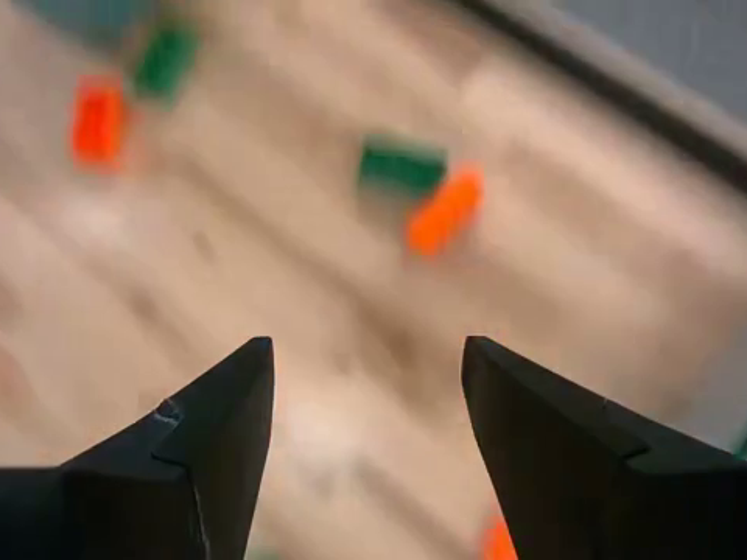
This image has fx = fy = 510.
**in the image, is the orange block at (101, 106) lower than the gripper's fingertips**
no

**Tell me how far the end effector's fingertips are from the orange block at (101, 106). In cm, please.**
39.8

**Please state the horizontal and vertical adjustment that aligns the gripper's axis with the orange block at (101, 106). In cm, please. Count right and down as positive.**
[-20.1, -4.0]

